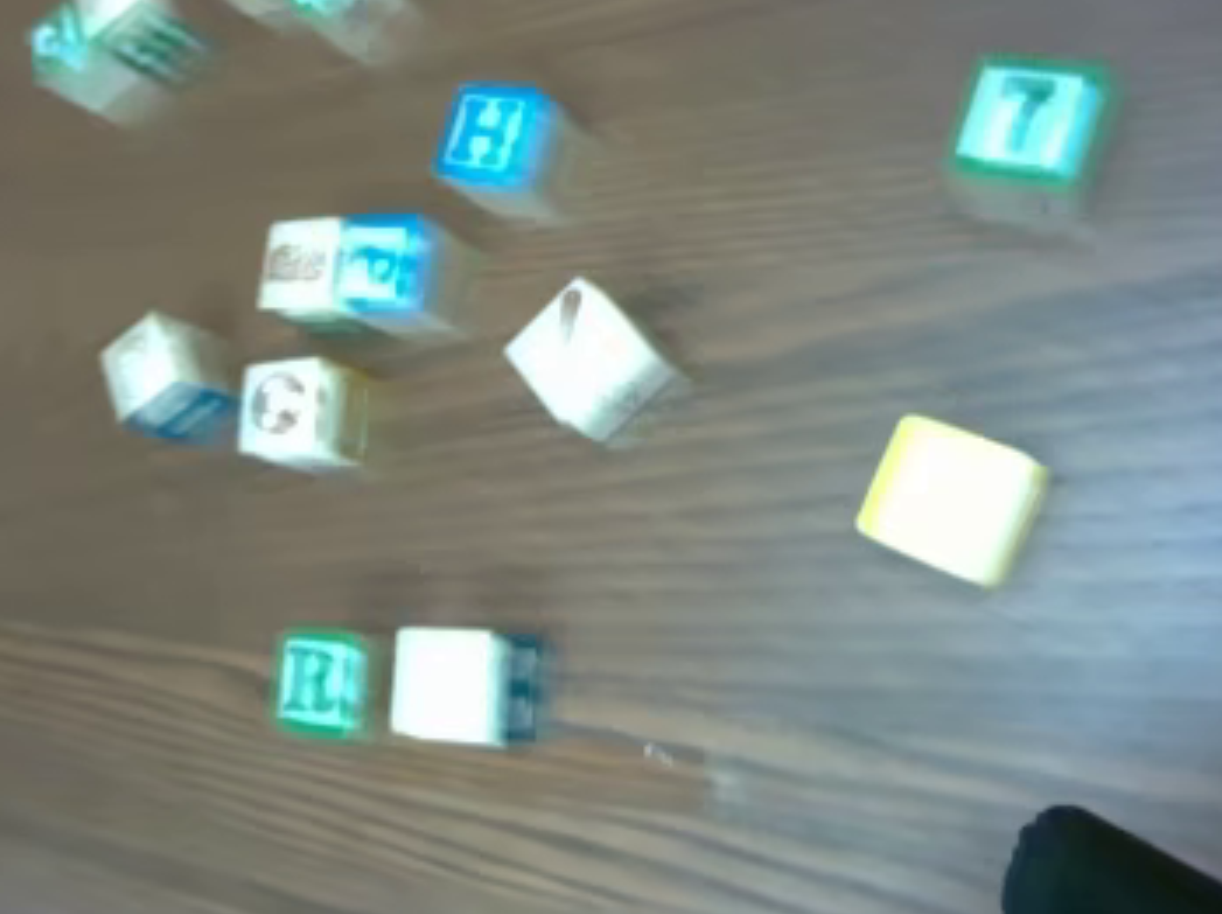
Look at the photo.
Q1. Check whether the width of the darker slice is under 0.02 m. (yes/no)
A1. Not found.

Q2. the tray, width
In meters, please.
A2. Tray not found.

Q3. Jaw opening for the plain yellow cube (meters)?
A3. Roughly 0.034 m.

